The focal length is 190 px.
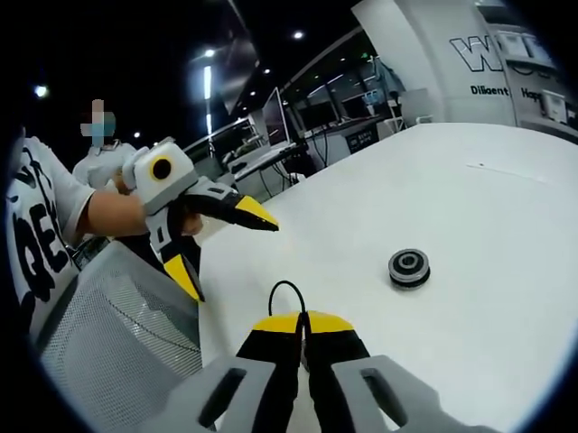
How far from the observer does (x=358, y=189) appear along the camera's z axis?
39.0 centimetres

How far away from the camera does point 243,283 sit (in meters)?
0.273

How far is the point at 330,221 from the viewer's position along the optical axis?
0.324m

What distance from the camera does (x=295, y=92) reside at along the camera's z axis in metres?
4.245

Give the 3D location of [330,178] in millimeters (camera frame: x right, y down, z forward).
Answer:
(95, -127, 536)

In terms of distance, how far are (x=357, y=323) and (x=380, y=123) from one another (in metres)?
2.384

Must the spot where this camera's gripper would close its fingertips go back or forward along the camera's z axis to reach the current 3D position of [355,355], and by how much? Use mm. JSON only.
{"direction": "back", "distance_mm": 69}

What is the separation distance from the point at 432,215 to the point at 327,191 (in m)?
0.271

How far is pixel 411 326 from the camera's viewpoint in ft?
0.394

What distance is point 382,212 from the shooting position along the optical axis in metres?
0.281

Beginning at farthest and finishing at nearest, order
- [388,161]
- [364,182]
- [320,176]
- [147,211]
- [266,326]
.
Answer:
[320,176]
[388,161]
[364,182]
[147,211]
[266,326]

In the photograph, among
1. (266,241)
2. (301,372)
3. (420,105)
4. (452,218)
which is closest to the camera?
(301,372)

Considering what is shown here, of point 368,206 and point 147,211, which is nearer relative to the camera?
point 147,211

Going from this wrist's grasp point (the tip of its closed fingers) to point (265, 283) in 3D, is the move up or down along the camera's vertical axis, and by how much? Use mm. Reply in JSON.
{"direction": "down", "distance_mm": 23}

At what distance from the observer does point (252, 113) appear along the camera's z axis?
15.046 feet

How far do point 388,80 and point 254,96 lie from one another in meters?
3.970

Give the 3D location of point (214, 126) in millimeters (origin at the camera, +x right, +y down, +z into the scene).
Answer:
(-2242, -2600, 4393)

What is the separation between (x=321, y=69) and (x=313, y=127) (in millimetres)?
2204

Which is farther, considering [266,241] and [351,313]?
[266,241]

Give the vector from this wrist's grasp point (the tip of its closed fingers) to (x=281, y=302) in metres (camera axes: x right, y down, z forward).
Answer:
(-0.022, 0.033, 0.085)

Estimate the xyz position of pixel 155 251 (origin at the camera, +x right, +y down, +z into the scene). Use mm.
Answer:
(-139, 29, 150)

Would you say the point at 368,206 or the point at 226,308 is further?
the point at 368,206

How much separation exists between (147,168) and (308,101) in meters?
5.006

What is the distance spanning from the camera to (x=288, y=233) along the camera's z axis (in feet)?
1.158

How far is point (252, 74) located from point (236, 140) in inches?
175.78

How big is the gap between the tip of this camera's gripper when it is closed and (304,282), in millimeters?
100

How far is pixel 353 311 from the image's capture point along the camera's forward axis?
6.34 inches
